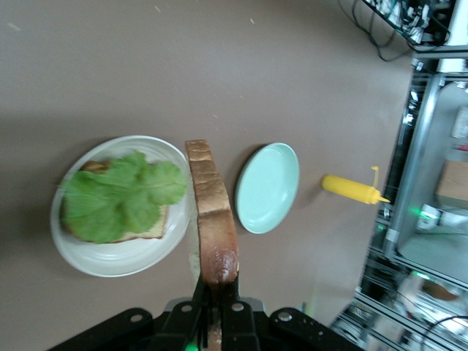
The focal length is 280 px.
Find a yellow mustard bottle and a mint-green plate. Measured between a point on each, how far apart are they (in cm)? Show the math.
Yellow mustard bottle: at (352, 189), depth ~ 76.6 cm
Mint-green plate: at (268, 187), depth ~ 62.9 cm
Offset across the image ~ 24.2 cm
Depth offset = 76.6 - 62.9 = 13.7 cm
Straight-line distance = sqrt(offset across the image**2 + depth offset**2) = sqrt(24.2**2 + 13.7**2) = 27.8 cm
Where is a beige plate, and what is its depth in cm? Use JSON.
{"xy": [116, 259], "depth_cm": 39.7}
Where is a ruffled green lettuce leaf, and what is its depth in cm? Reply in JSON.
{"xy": [121, 193], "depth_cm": 35.3}
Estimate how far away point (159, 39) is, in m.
0.372
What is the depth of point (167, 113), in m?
0.410
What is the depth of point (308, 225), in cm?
85.0
